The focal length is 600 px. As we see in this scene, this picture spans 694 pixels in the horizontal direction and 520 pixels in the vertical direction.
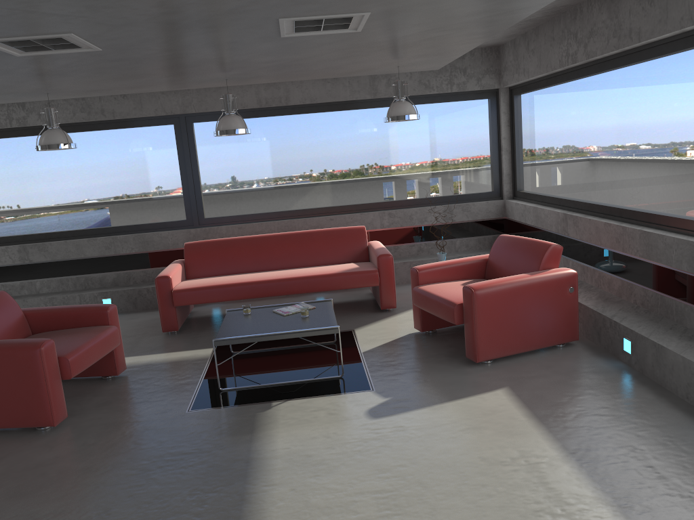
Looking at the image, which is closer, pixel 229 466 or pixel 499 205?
pixel 229 466

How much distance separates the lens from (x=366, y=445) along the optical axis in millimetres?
3756

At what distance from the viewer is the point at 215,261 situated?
7217 mm

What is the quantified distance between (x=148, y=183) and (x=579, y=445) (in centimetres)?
634

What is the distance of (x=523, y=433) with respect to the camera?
3.74 m

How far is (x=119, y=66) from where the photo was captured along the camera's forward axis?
4863mm

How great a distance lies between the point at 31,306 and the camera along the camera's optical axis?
7675 mm

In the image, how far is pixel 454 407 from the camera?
13.7 feet

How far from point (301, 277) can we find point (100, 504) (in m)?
3.49

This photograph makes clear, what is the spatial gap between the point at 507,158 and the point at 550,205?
1.37 meters

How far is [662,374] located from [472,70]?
16.4 feet

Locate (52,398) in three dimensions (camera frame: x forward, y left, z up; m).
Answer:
(4.32, 2.12, -1.00)

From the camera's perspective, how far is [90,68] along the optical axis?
4.81 metres

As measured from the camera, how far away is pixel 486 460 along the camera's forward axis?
136 inches

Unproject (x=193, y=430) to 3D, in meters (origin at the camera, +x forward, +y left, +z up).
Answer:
(4.17, 1.07, -1.19)

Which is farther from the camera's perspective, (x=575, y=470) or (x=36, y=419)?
(x=36, y=419)

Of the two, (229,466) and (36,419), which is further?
(36,419)

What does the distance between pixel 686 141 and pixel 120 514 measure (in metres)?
4.66

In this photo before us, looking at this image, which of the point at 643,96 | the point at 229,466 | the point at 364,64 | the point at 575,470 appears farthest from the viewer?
the point at 364,64

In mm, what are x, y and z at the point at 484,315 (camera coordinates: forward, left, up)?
(4812, -1104, -442)

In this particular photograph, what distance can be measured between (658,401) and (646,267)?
1.38 m

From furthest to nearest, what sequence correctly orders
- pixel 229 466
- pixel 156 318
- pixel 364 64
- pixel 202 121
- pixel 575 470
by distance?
pixel 202 121 > pixel 156 318 > pixel 364 64 > pixel 229 466 > pixel 575 470

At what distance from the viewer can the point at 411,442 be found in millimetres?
3749
